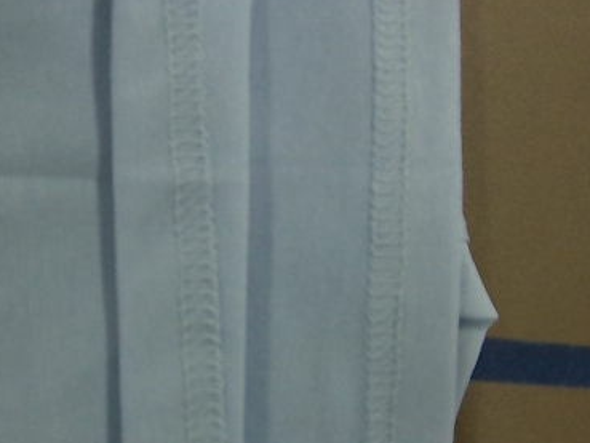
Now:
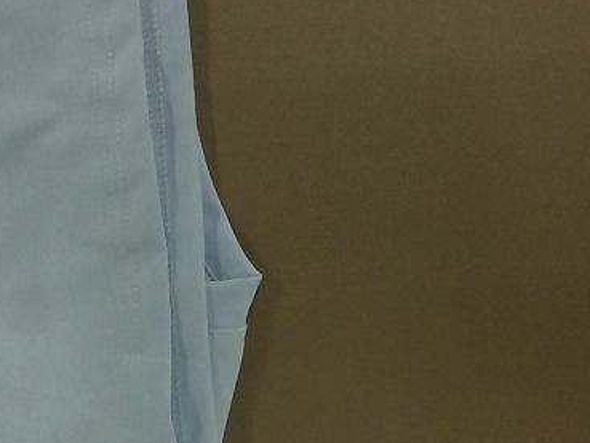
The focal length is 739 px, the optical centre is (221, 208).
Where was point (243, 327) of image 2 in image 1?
out of view
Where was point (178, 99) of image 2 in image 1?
out of view
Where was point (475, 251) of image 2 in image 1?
out of view
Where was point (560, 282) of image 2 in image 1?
out of view
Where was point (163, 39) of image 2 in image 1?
out of view
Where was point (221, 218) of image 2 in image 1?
out of view
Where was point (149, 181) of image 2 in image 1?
out of view
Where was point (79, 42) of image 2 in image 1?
out of view
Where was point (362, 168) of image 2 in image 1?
out of view
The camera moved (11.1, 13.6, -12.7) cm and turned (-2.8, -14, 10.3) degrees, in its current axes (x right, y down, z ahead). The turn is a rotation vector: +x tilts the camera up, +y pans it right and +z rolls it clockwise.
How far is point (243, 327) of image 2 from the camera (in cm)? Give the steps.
Match in image 1: out of view, so can't triangulate
Estimated depth ≈ 26.8 cm
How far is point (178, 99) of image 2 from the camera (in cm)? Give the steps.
Match in image 1: out of view, so can't triangulate
Estimated depth ≈ 27.3 cm
